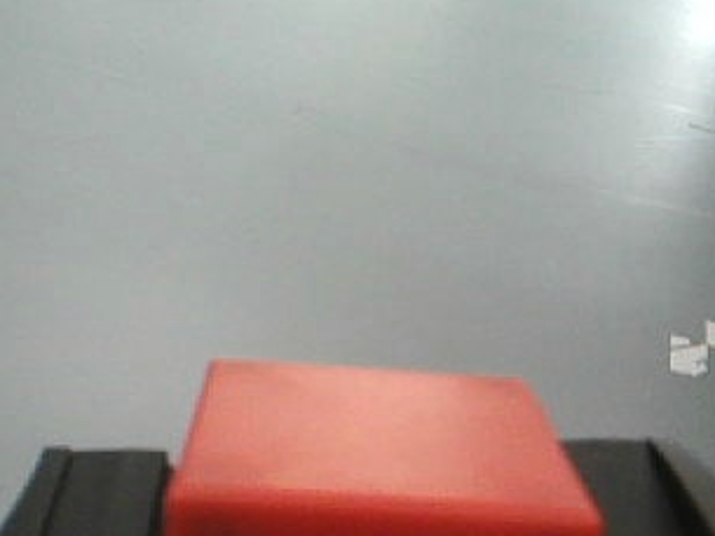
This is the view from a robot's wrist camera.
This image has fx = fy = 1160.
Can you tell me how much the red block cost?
I can't tell what it cost from a photo.

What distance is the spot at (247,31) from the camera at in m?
2.17

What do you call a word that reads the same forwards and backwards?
It's called a palindrome.

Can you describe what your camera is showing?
A red block sits between dark gripper fingers at the bottom of the view, above a plain grey surface with a few light scratches and some whitish scraps at the right edge.

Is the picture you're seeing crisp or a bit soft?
A bit soft and blurry

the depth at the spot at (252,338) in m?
1.56

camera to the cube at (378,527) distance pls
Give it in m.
0.09

